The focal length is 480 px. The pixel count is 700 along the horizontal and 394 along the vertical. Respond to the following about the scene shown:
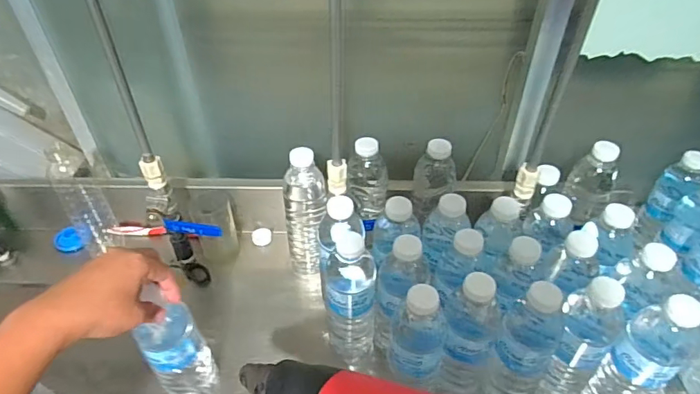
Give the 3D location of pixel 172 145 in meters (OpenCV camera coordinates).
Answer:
(-0.303, -0.088, 0.811)

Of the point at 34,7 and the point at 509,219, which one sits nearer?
the point at 509,219

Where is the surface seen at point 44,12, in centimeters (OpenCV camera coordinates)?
(-43.3, -26.2, 67.8)

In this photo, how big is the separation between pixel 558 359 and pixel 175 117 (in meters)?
0.66

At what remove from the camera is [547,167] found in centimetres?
66.0

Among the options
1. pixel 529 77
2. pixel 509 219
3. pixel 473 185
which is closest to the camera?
pixel 509 219

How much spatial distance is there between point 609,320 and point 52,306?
0.53 metres

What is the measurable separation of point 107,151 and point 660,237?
90.9 centimetres

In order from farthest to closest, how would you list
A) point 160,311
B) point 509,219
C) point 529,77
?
1. point 529,77
2. point 509,219
3. point 160,311

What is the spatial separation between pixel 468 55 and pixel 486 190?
32.6 centimetres

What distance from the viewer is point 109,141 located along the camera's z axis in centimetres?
82.6

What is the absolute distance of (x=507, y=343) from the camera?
504 millimetres

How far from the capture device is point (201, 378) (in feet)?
1.85

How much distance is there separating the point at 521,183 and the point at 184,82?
1.723 ft

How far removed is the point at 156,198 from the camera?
65.8cm

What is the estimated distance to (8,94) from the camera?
80.4 centimetres

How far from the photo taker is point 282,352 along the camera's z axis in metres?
0.64

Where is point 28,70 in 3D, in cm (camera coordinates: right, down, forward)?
(-52.2, -20.5, 77.0)

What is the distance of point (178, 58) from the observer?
727mm

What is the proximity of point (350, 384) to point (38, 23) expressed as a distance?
2.170 feet

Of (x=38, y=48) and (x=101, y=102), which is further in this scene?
(x=101, y=102)

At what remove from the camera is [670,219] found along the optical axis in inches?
27.83
